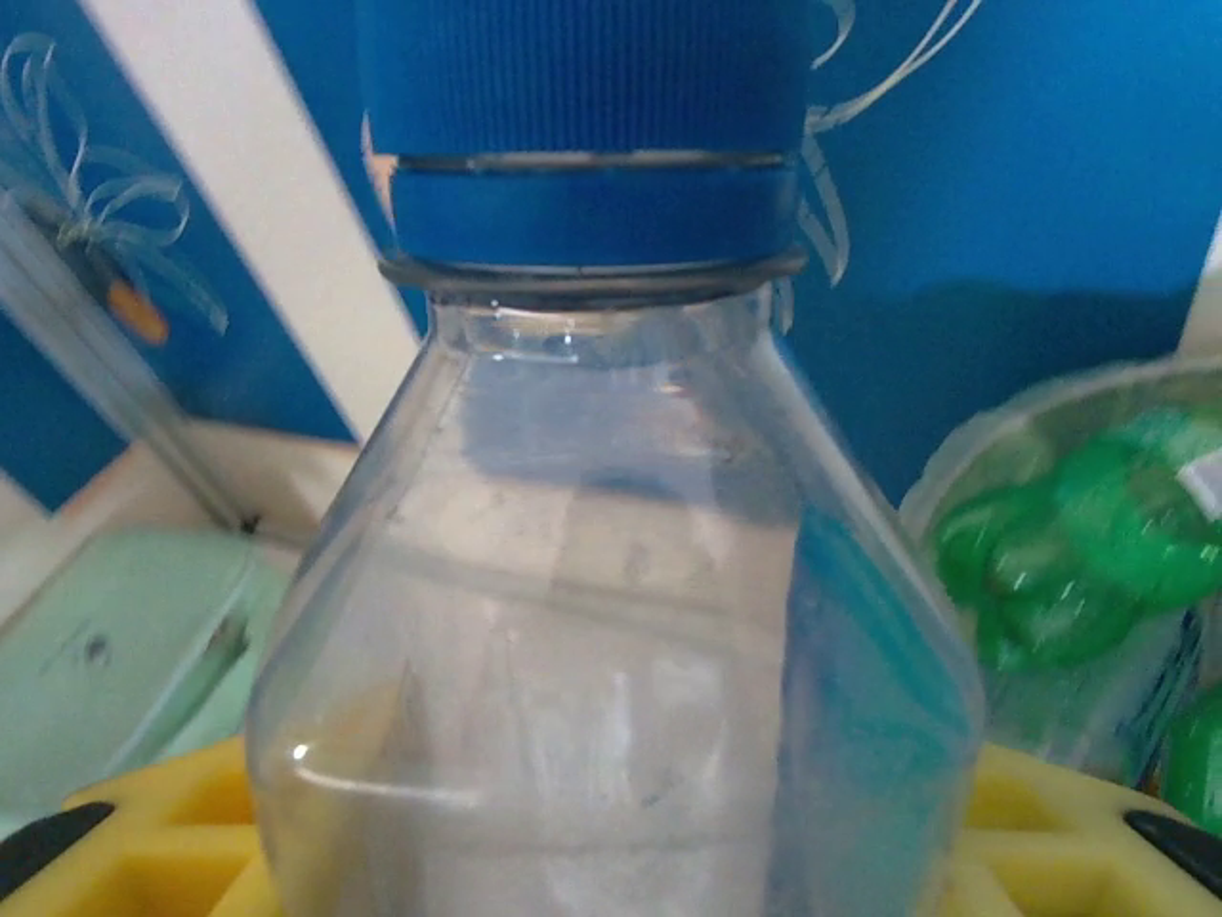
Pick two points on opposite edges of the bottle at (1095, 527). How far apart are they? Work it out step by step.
True span ~ 5.5 cm
Endpoints: (1061, 461), (1141, 618)
Apparent span = sqrt((1141 - 1061)**2 + (618 - 461)**2) = 176 px
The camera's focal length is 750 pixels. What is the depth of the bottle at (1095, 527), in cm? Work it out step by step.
Depth = focal length * true span / apparent span = 750 * 5.5 / 176 = 23.4 cm
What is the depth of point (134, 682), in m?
0.569
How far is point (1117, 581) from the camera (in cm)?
23.1
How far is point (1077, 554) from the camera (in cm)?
23.2
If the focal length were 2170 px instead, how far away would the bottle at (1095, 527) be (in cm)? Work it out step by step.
Depth = focal length * true span / apparent span = 2170 * 5.5 / 176 = 67.8 cm
